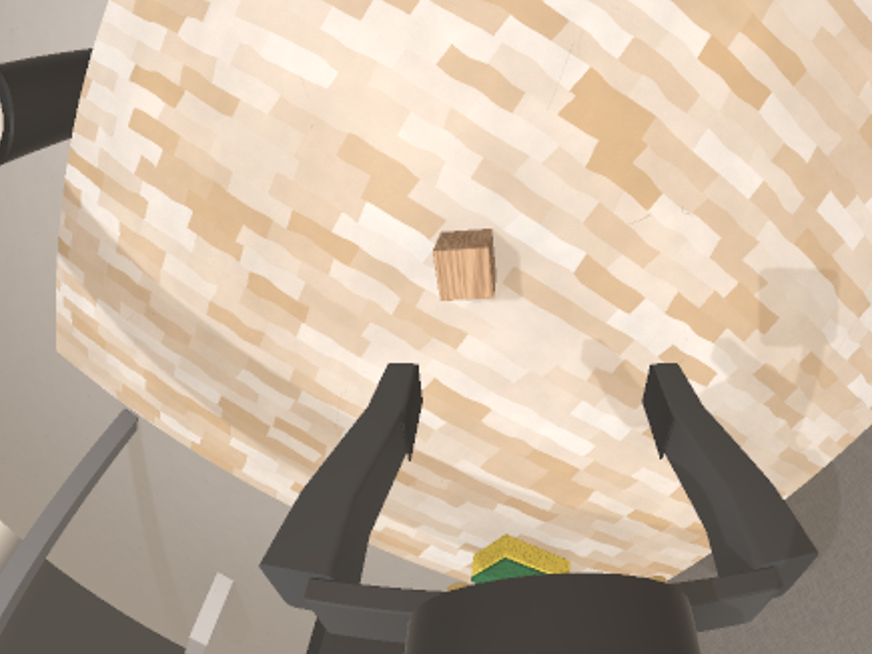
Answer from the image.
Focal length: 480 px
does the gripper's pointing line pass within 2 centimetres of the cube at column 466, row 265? No.
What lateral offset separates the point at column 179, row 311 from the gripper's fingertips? Close to 26.5 centimetres left.
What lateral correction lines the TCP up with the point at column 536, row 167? Estimate: 0.7 centimetres right.
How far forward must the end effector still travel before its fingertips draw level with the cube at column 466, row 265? It's 11.6 centimetres.
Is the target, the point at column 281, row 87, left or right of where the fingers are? Left, I think.
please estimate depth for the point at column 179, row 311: Around 32.3 centimetres.
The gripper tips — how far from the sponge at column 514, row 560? It's 32.7 centimetres.
